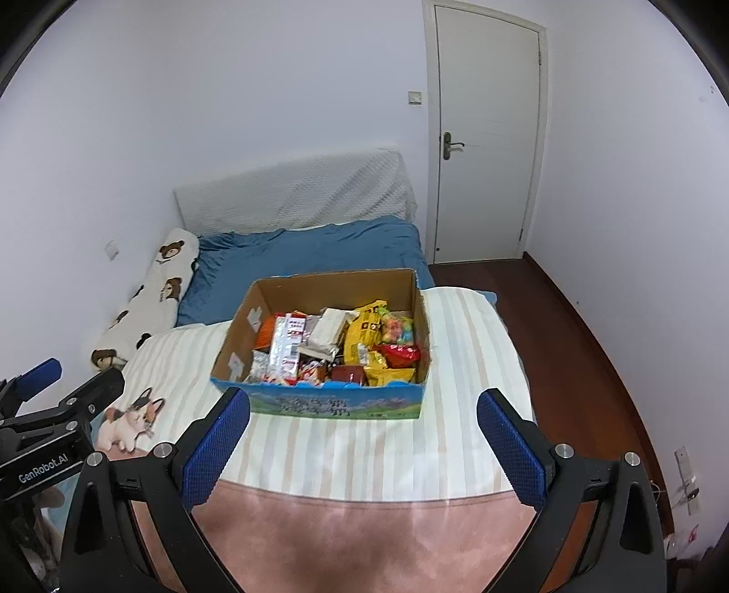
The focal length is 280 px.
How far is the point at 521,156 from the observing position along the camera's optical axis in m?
1.561

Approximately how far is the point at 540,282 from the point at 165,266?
8.203 feet

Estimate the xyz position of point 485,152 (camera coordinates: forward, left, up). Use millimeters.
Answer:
(1552, -804, 1059)

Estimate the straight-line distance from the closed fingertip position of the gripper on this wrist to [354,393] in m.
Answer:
0.273

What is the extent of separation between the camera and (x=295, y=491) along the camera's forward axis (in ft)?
1.224

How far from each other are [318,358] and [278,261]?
1036 millimetres

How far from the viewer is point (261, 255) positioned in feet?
4.863

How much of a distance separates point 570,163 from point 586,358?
125.5cm

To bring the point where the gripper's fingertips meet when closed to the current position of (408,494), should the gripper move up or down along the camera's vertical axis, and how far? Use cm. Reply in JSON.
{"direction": "down", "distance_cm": 24.3}

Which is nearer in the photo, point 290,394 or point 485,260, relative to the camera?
point 290,394

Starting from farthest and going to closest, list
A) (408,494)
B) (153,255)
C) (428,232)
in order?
(428,232) → (153,255) → (408,494)

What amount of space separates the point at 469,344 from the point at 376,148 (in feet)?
4.674

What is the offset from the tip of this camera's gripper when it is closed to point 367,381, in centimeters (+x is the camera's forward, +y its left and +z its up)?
(36.5, -0.2, -9.4)

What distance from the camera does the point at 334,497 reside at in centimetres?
36.2

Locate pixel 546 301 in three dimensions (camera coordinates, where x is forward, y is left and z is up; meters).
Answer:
(1.673, -1.267, 0.052)

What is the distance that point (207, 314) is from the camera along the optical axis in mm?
1135

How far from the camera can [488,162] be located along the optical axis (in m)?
1.599

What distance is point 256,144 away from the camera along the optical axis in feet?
4.577

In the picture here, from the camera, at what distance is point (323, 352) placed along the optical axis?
0.512 meters

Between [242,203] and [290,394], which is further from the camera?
[242,203]

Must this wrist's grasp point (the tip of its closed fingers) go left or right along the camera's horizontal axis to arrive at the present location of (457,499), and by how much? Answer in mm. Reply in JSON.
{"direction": "right", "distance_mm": 135}

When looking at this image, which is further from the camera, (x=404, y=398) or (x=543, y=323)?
(x=543, y=323)

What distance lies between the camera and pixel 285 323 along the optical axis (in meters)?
0.559

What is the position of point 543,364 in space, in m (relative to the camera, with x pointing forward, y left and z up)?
(1.301, -0.982, -0.306)

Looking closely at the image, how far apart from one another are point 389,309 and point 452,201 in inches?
57.79

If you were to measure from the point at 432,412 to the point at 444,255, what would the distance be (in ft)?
5.769

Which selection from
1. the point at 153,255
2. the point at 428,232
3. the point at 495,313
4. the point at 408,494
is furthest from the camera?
the point at 428,232
